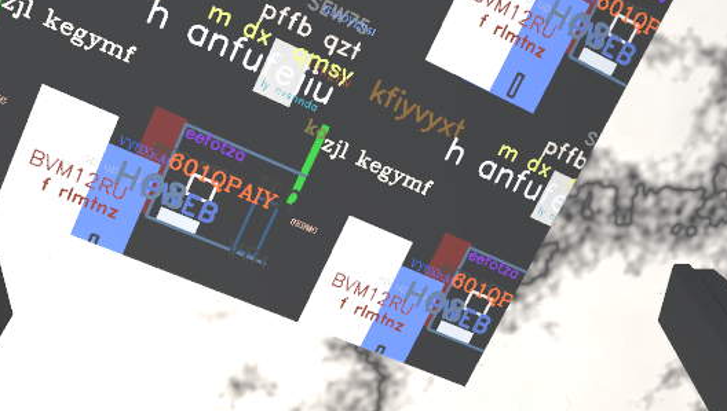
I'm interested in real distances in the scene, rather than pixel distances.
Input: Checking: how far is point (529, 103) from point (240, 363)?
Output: around 18 centimeters
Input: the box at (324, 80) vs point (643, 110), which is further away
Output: point (643, 110)
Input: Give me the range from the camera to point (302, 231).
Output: around 24 centimeters
